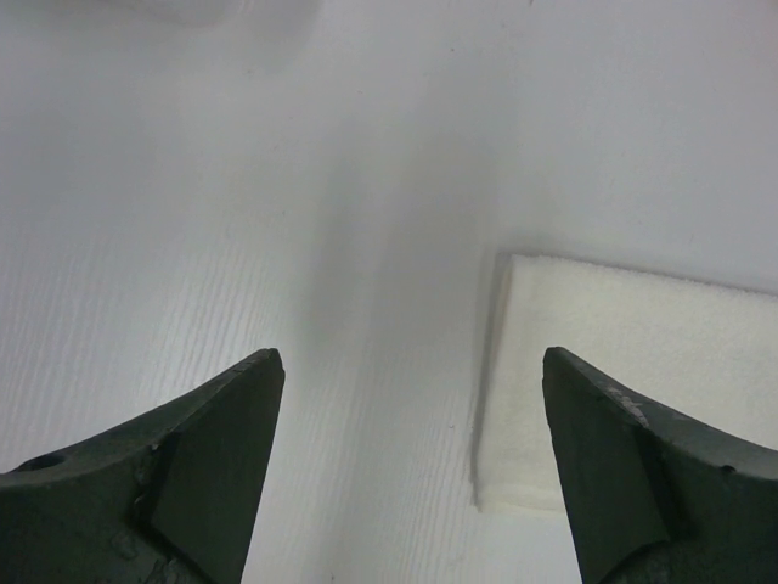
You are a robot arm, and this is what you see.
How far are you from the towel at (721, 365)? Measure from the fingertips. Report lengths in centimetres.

28.0 cm

